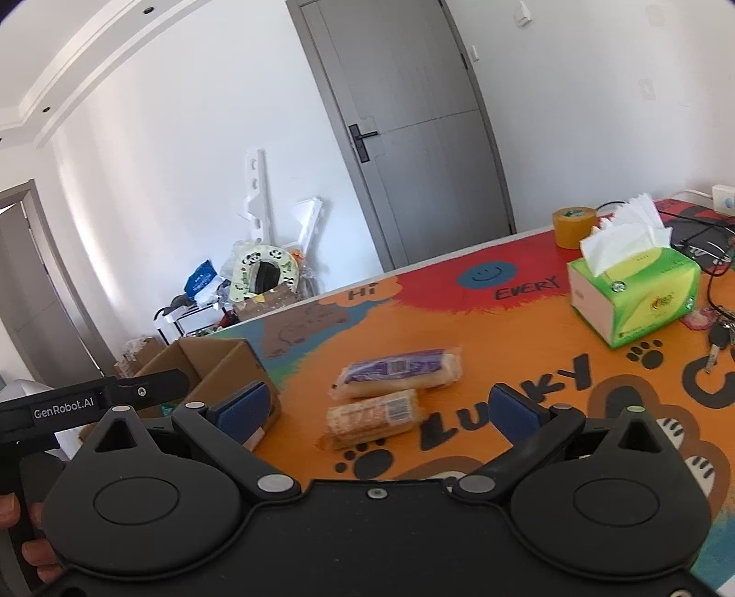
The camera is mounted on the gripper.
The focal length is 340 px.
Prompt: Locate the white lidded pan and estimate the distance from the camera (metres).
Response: Not in the image.

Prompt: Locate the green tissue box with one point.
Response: 643,294

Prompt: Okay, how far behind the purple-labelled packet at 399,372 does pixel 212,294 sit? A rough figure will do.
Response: About 1.6 m.

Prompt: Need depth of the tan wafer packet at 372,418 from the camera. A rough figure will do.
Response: About 0.3 m.

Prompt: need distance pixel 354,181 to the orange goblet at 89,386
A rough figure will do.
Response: Not in frame.

